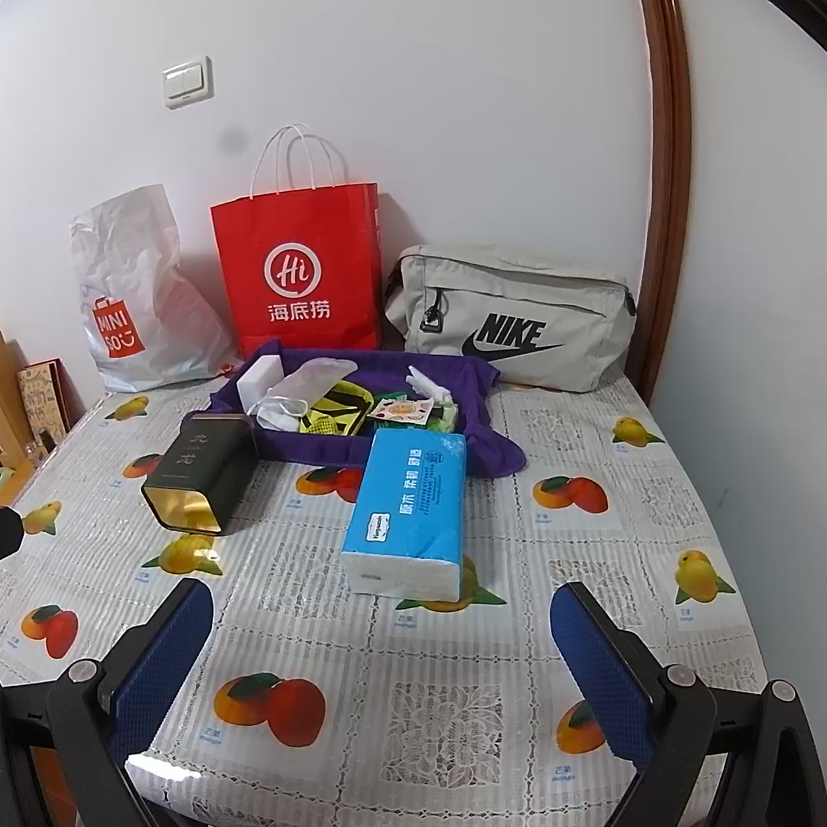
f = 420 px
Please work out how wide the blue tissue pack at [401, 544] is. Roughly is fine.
Roughly 84 mm
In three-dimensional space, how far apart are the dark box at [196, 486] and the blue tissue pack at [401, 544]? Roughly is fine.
Roughly 191 mm
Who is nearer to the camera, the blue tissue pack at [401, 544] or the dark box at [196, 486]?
The blue tissue pack
